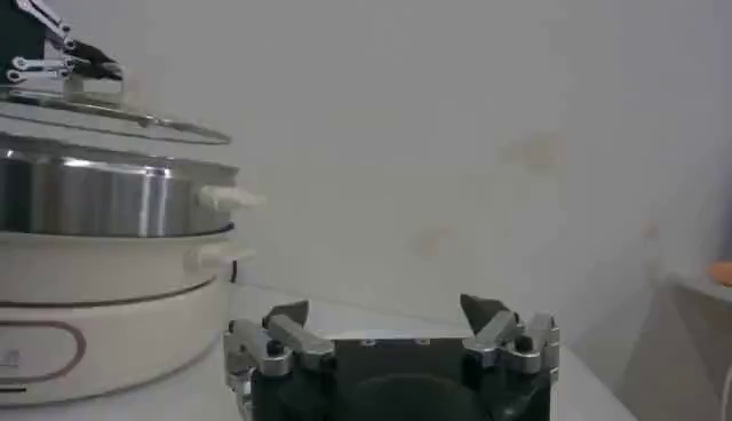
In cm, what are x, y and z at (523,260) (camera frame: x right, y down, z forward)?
(26.0, 7.4, 62.4)

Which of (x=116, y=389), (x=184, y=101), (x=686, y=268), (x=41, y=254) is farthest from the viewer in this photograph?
(x=184, y=101)

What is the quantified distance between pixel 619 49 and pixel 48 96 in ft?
2.467

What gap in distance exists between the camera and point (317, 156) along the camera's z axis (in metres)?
0.671

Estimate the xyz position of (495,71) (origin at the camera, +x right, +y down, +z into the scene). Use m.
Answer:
(0.209, -0.237, 0.611)

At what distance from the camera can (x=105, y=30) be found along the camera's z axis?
725mm

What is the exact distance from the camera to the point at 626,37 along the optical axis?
576 mm

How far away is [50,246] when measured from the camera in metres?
0.295

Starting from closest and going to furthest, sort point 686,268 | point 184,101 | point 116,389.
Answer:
point 116,389 < point 686,268 < point 184,101

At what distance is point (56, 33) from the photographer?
1.284ft

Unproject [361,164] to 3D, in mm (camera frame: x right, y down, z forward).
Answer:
(-12, -91, 659)

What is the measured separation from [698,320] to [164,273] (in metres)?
0.759

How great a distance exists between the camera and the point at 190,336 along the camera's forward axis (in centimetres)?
38.9

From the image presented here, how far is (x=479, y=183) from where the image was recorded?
2.059ft

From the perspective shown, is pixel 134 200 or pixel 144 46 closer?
pixel 134 200

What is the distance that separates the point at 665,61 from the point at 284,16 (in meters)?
0.628

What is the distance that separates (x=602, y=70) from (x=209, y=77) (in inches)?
26.68

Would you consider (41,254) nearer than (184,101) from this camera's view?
Yes

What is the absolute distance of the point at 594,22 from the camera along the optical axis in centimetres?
58.2

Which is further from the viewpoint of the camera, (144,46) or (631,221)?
(144,46)

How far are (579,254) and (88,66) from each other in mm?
716

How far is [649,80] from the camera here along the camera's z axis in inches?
22.62

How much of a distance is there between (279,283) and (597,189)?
57.3 cm
